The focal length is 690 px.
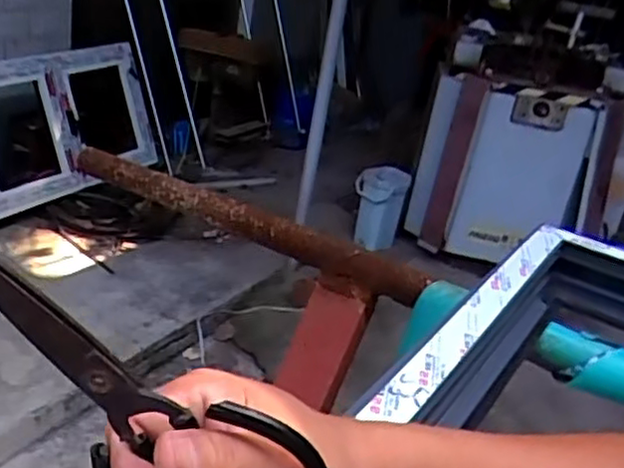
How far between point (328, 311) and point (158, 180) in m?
0.377

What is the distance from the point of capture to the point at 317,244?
0.972m

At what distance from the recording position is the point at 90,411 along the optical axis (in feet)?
6.818

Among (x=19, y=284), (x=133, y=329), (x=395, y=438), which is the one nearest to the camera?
(x=19, y=284)

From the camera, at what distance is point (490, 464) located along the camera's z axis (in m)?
0.408

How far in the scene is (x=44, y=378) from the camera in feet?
6.932

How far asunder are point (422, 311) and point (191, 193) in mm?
400

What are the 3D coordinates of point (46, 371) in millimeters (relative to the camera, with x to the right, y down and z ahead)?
(-858, 446, 2175)

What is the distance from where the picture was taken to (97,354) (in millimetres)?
287

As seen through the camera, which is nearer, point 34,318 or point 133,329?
point 34,318

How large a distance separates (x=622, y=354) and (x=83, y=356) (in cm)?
68.3

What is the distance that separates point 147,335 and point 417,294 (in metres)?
1.664

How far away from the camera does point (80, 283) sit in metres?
2.727

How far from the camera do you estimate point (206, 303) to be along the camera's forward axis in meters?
2.737

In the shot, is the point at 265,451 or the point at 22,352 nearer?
the point at 265,451

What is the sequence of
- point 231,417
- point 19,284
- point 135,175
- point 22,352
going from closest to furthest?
1. point 19,284
2. point 231,417
3. point 135,175
4. point 22,352

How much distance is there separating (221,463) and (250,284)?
104.08 inches

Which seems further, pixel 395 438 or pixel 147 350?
pixel 147 350

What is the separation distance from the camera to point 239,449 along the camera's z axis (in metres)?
0.302

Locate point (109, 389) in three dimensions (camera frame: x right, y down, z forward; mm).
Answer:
(-88, 68, 294)

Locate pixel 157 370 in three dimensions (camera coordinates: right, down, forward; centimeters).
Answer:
(-54.2, 48.1, 239.1)

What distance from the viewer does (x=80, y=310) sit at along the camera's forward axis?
8.523 feet

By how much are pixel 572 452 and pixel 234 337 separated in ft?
7.666
